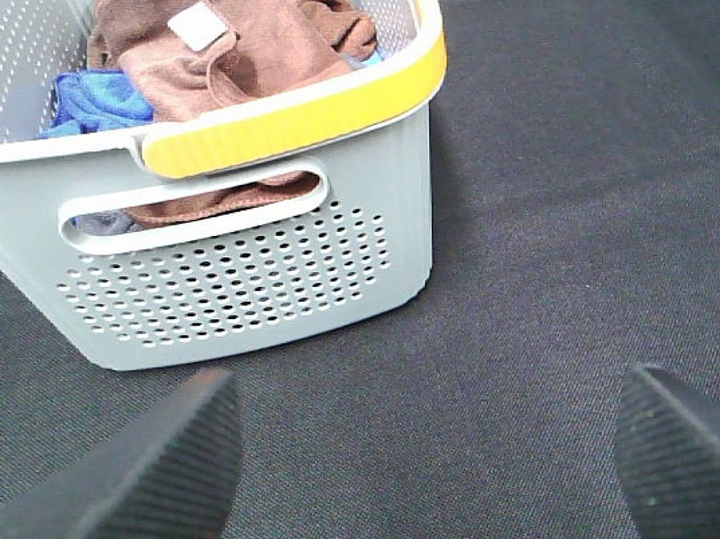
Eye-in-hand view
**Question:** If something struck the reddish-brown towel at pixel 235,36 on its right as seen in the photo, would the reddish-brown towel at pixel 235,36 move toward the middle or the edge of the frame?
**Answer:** the edge

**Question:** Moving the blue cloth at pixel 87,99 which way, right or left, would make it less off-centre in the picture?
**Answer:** right

